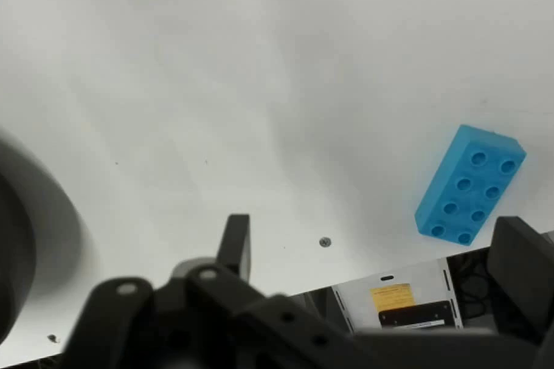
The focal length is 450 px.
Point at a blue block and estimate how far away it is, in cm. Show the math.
Location: (483, 158)
Edge pixels: (442, 239), (496, 133)
Size in pixels = sqrt((496 - 442)**2 + (239 - 133)**2) = 119 px
Physical size ~ 6.5 cm
Depth = focal length * physical size / size in pixels = 450 * 6.5 / 119 = 24.6 cm
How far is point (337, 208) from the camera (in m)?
0.28
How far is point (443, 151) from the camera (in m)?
0.26
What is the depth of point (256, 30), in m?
0.23
